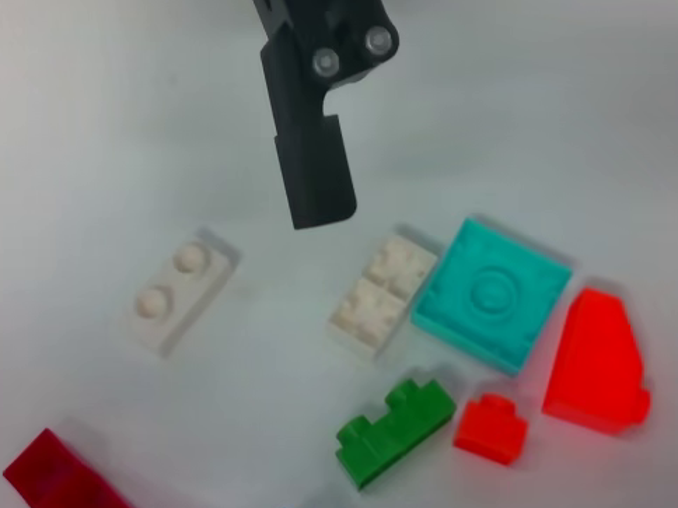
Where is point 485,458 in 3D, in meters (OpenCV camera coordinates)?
(0.037, 0.052, 0.218)

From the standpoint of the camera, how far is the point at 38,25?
271 mm

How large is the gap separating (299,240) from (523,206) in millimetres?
65

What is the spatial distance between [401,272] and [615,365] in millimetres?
58

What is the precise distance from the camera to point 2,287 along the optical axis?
0.783ft

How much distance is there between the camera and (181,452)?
0.220 metres

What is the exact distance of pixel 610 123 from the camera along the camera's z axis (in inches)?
9.91

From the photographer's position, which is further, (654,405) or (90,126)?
(90,126)

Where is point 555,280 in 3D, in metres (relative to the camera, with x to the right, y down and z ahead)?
(0.057, 0.007, 0.225)

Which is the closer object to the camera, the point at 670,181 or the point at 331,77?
the point at 331,77

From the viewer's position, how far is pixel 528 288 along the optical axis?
0.224 m

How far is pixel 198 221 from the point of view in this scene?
24.4 centimetres

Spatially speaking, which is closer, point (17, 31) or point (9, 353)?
point (9, 353)

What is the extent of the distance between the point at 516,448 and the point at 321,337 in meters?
0.059

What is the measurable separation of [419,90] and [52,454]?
0.479 ft

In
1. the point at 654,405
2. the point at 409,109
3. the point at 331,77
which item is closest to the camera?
the point at 331,77

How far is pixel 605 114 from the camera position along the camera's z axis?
0.830 ft

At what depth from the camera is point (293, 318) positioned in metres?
0.233

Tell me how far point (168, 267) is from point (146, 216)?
0.078 ft

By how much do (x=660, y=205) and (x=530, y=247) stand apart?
0.039 m

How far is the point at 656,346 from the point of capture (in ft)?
0.745

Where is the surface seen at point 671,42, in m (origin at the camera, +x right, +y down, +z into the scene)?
(0.100, -0.064, 0.261)

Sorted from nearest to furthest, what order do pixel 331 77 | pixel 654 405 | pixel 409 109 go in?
pixel 331 77, pixel 654 405, pixel 409 109
